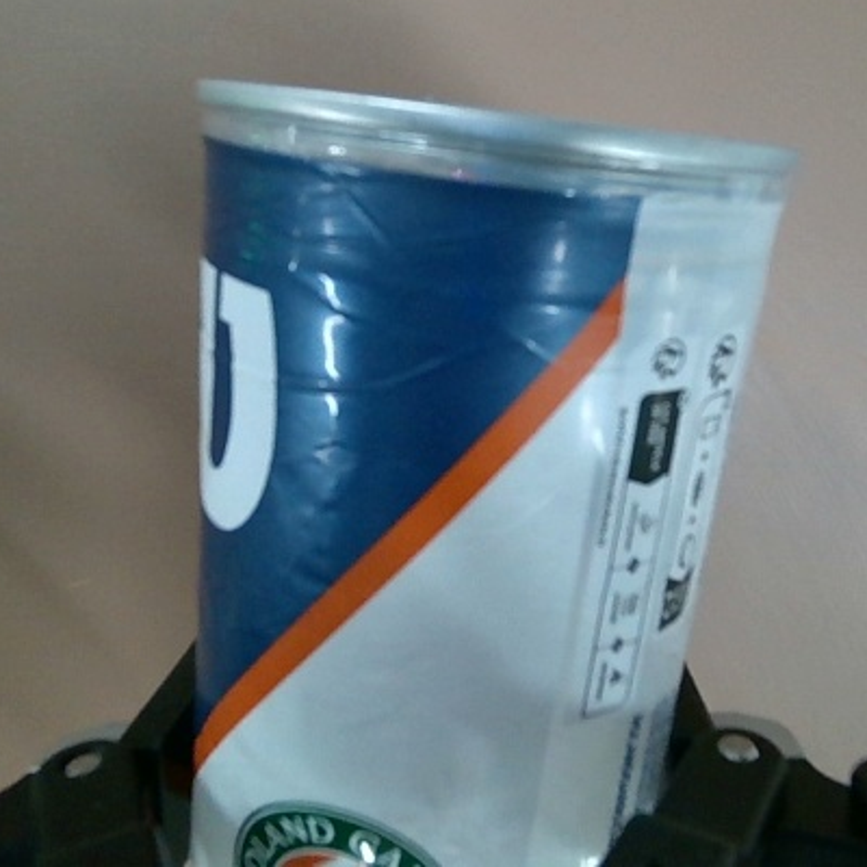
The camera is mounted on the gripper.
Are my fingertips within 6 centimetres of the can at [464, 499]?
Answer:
nope
